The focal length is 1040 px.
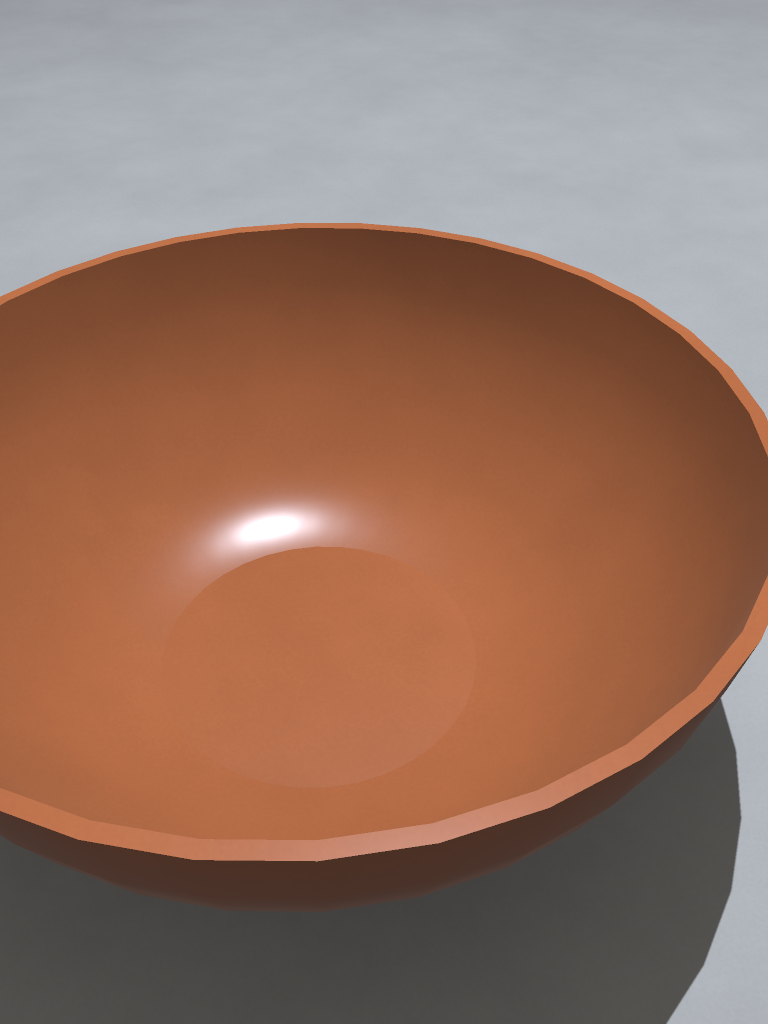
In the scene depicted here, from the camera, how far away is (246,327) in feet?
0.90

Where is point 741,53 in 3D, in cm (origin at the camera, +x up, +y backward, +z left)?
(25.1, -57.2, -19.6)

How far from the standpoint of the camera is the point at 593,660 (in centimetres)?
22.5

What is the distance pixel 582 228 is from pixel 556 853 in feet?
0.91

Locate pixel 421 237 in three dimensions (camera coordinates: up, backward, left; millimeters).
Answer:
(70, -264, -9)

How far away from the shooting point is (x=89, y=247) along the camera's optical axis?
1.324ft

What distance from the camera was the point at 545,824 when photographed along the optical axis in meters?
0.14

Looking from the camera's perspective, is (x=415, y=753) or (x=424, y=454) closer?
(x=415, y=753)

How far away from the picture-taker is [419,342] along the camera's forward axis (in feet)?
0.90

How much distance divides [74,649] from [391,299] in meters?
0.12

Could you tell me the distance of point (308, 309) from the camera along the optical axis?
0.906 feet

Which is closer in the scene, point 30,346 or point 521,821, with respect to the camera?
point 521,821

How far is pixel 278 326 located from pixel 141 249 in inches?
1.59

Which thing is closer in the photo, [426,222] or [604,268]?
[604,268]

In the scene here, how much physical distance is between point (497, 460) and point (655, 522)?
0.05 meters

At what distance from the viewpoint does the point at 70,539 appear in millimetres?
250

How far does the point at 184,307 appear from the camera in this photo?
26.8 cm
